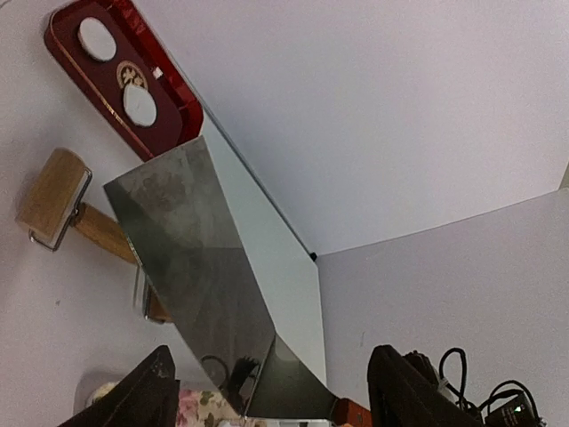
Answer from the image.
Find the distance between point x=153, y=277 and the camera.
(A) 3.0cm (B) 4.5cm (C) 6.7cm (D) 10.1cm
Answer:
(D)
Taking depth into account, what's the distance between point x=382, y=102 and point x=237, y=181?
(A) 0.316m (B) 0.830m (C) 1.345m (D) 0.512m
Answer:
(A)
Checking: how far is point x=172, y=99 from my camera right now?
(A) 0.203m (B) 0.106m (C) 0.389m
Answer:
(C)
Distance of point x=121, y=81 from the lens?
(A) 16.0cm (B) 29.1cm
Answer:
(B)
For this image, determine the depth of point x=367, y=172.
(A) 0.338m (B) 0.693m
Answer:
(B)
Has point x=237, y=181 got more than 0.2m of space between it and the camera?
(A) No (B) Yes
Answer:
(B)
